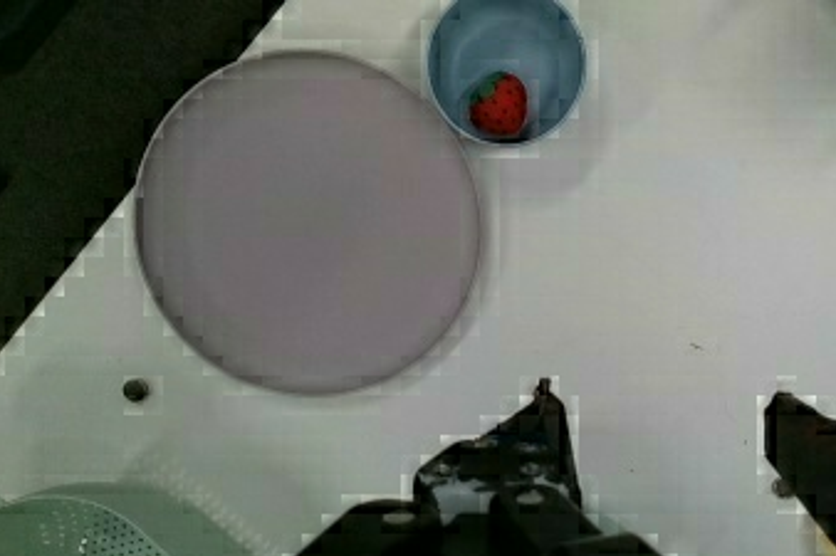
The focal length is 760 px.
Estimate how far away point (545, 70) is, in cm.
54.5
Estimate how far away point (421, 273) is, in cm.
54.5
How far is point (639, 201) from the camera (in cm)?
55.9
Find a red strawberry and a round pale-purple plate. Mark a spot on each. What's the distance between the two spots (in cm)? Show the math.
Red strawberry: at (503, 109), depth ≈ 52.7 cm
Round pale-purple plate: at (307, 223), depth ≈ 53.8 cm
Gap across the image ≈ 15.8 cm
Depth gap = 53.8 − 52.7 = 1.1 cm
Total distance = √(gap across the image² + depth gap²) = √(15.8² + 1.1²) = 15.8 cm
